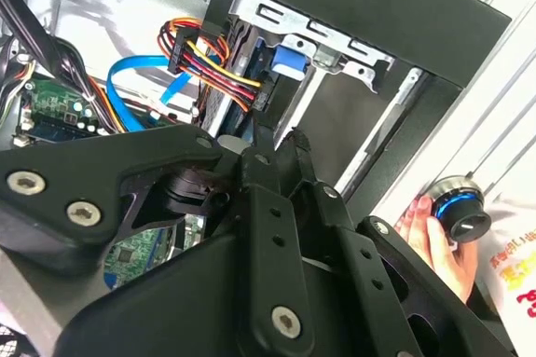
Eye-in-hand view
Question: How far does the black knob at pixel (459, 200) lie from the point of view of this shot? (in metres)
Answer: roughly 0.418 m

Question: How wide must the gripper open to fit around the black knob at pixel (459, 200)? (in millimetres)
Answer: roughly 55 mm

